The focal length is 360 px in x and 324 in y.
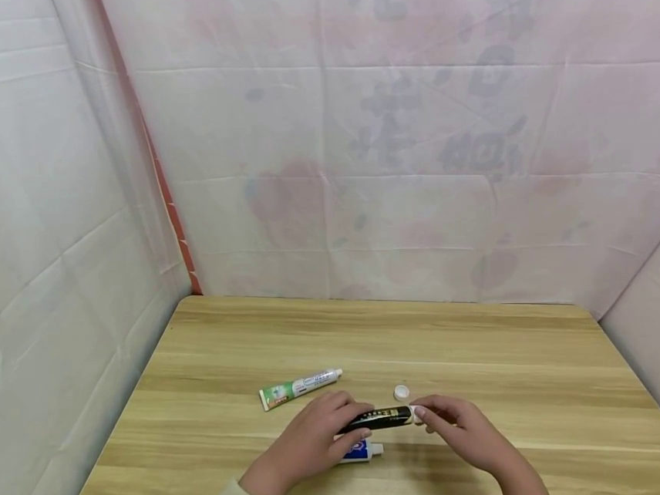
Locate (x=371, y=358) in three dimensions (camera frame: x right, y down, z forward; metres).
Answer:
(0.086, 0.262, 0.762)

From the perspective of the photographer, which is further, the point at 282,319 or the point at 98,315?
the point at 282,319

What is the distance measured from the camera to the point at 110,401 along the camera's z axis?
645mm

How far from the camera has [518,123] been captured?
580mm

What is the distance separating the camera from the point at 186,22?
0.486 metres

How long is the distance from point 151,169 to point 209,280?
32.5 centimetres

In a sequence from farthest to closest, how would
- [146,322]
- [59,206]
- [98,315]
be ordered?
[146,322] → [98,315] → [59,206]

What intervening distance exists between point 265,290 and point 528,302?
64.8 centimetres

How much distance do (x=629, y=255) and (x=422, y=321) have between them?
0.441 m

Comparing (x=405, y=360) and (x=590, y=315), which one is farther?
(x=590, y=315)

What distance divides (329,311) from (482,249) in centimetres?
38.4

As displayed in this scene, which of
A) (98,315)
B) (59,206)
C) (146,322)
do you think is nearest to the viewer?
(59,206)

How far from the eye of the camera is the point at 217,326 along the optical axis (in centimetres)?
83.0

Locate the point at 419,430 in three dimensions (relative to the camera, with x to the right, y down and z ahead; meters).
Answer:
(0.160, 0.367, 0.651)

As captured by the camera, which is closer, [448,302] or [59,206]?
[59,206]

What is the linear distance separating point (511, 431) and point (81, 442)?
715 millimetres

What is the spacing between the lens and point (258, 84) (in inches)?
21.34

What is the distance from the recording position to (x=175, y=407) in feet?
2.167

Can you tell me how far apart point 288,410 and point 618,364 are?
2.219 feet

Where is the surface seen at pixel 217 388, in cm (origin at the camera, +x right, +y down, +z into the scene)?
(-21.8, 30.6, 69.5)

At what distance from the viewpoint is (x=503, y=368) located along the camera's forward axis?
741 millimetres

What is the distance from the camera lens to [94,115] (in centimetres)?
53.4

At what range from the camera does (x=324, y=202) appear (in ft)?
2.287
